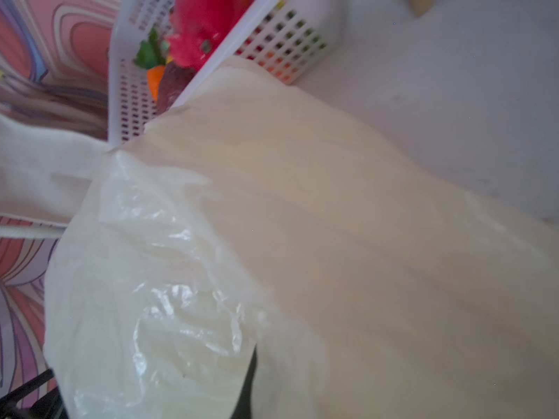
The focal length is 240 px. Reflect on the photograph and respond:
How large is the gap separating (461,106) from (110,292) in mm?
228

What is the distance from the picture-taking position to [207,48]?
7.94 inches

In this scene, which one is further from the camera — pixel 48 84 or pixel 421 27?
pixel 48 84

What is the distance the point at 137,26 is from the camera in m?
0.36

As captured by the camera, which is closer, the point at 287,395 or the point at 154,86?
the point at 287,395

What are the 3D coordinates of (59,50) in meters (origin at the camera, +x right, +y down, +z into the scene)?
(-0.372, -0.253, 0.384)

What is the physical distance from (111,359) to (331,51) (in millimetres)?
274

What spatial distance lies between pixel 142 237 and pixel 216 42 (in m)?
0.18

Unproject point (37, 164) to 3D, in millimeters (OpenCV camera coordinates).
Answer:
(-306, -53, 285)

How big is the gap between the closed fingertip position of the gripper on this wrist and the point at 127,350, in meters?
0.06

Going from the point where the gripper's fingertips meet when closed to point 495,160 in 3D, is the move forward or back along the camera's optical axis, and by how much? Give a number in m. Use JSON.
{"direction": "forward", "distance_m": 0.055}

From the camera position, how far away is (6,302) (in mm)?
516

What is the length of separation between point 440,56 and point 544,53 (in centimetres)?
5.3

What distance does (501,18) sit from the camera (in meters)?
0.15

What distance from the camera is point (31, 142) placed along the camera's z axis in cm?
27.8

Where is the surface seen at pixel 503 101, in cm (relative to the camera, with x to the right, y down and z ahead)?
(13.8, -6.3, 14.9)

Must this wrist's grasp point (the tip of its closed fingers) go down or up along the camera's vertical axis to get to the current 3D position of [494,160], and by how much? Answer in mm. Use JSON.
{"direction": "up", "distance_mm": 79}

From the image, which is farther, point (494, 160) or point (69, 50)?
point (69, 50)

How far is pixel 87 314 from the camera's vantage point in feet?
0.35

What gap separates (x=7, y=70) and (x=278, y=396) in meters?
0.64

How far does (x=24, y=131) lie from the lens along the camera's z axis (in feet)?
0.89

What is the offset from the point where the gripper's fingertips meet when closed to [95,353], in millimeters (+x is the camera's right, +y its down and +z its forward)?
(-80, 12, 11)

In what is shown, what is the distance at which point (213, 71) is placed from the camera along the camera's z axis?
0.17 m

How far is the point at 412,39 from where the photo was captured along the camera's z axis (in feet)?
0.61

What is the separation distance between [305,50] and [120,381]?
0.25 m

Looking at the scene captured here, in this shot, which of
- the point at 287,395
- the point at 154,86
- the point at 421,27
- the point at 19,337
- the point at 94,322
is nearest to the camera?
the point at 287,395

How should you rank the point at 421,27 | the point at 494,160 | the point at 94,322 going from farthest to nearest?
1. the point at 421,27
2. the point at 494,160
3. the point at 94,322
